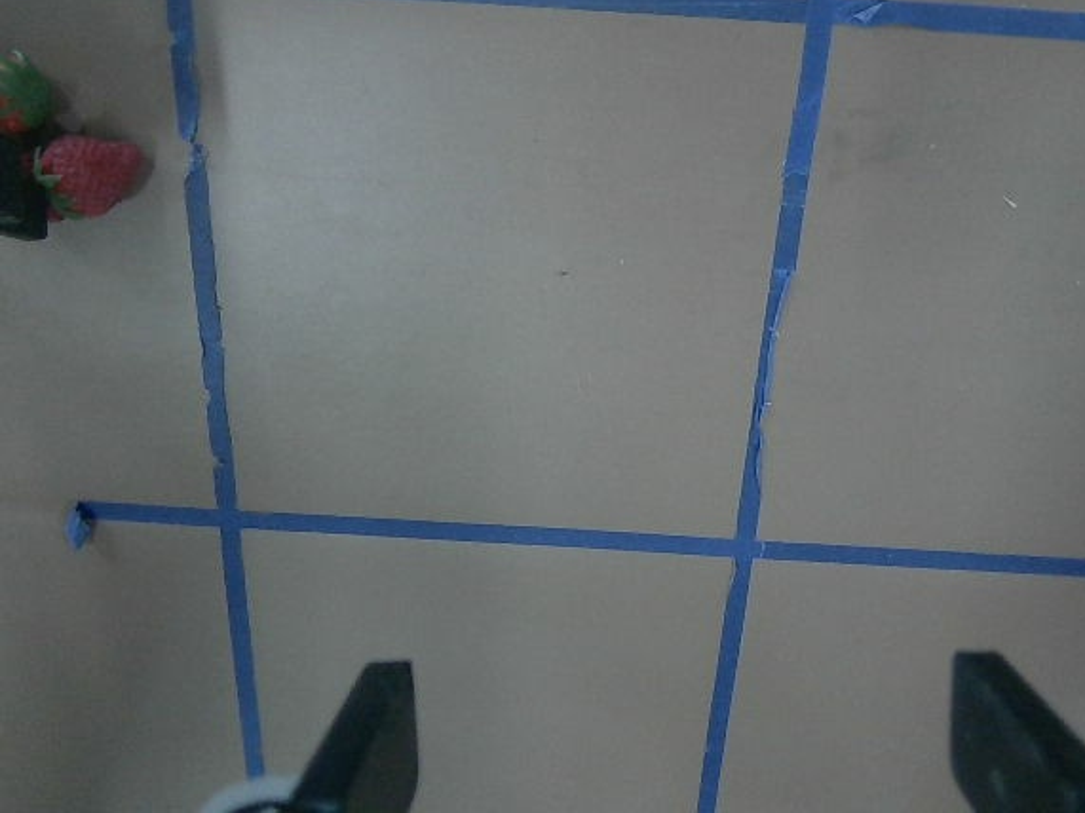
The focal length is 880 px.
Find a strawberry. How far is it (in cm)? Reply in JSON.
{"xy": [86, 175], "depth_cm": 33.7}
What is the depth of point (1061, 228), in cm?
36.3
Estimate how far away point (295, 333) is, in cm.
38.2
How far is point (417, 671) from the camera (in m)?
0.447
